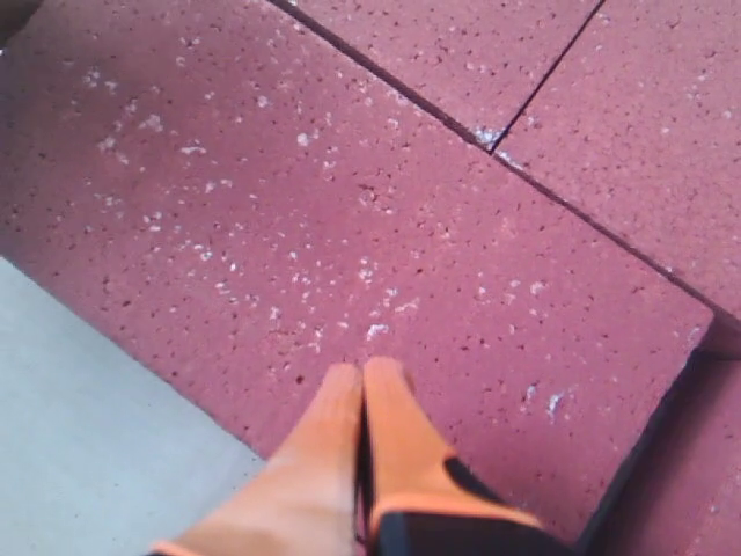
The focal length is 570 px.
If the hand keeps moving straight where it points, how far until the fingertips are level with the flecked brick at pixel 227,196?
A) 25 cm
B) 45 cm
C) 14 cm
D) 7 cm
D
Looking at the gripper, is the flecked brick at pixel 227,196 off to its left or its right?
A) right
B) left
B
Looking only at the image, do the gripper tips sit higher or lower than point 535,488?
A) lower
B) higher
B
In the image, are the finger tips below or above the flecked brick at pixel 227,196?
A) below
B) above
A
